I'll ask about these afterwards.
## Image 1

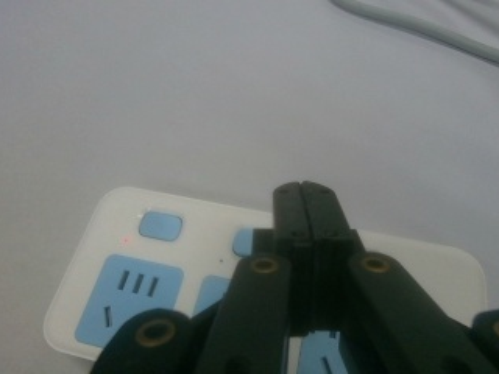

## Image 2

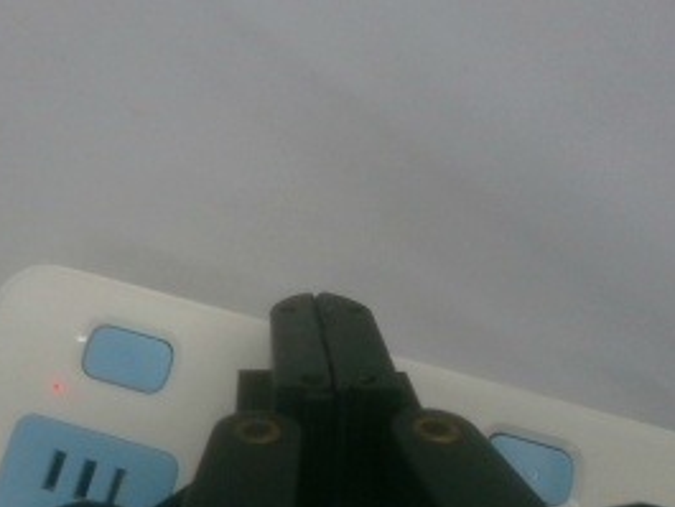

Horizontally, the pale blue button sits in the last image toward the left.
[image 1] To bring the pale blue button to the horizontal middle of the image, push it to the right.
